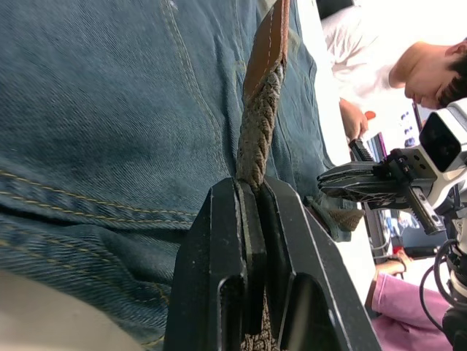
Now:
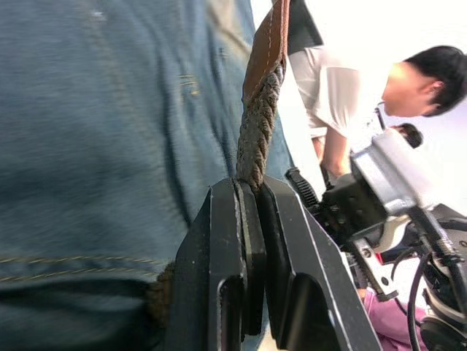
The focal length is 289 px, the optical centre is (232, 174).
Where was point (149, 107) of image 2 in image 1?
[211, 89]
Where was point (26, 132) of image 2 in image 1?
[129, 106]
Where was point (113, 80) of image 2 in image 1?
[184, 63]
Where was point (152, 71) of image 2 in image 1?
[213, 56]
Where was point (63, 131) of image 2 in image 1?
[152, 106]
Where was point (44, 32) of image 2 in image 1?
[136, 21]
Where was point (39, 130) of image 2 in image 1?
[136, 104]
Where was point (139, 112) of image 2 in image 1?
[203, 94]
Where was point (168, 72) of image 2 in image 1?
[226, 58]
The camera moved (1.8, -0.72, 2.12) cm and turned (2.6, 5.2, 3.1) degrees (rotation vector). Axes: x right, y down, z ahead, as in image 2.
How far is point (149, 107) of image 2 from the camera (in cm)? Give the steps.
In image 1: (211, 89)
Lens distortion: small
Corrected for the turn = (211, 89) rotated by (-2.6, -5.2, -3.1) degrees = (181, 104)
Shift in x = 181 - 149 = 32 px
Pixels from centre = 181 - 232 = -51 px
Depth = (focal length · move right - pixels from centre · move ahead) / shift = (289 · 1.8 - (-51) · 2.12) / 32 = (520.2 - (-108.12)) / 32 = 628.32 / 32 = 19.6 cm
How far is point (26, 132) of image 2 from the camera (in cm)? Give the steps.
In image 1: (129, 106)
Lens distortion: small
Corrected for the turn = (129, 106) rotated by (-2.6, -5.2, -3.1) degrees = (96, 124)
Shift in x = 96 - 26 = 70 px
Pixels from centre = 96 - 232 = -136 px
Depth = (focal length · move right - pixels from centre · move ahead) / shift = (289 · 1.8 - (-136) · 2.12) / 70 = (520.2 - (-288.32)) / 70 = 808.52 / 70 = 11.6 cm
